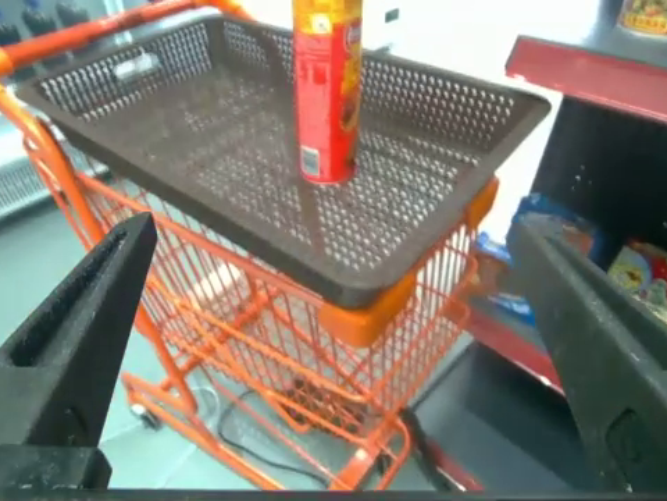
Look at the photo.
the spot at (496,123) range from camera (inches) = 21
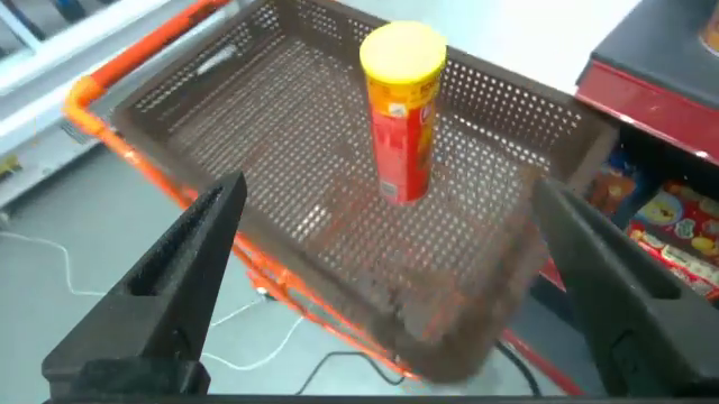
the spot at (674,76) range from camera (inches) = 14
